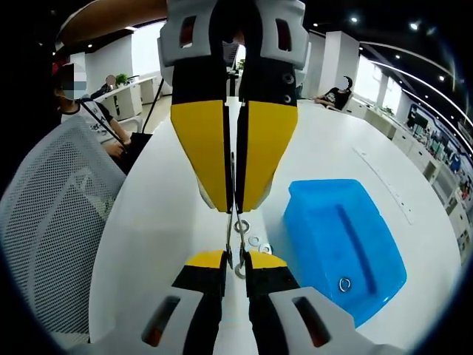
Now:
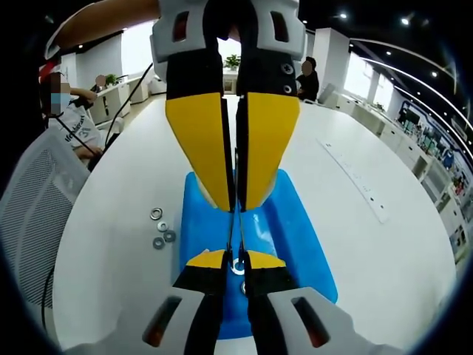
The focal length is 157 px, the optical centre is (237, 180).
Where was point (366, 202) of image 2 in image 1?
[399, 206]
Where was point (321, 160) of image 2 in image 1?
[363, 168]
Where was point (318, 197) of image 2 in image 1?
hidden
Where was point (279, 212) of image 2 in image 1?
[353, 217]
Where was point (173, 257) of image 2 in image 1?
hidden
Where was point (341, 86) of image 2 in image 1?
[351, 89]
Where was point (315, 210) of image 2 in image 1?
hidden
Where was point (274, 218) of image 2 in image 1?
[348, 223]
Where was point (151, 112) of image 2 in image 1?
hidden
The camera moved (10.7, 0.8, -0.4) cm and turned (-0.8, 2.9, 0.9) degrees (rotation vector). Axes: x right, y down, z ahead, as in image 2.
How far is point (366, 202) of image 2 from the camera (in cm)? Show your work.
In image 1: (399, 206)
Lens distortion: too large to triangulate
Depth ~ 23.4 cm
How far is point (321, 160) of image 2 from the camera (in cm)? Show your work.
In image 1: (363, 168)
Lens distortion: too large to triangulate
Depth ~ 32.1 cm
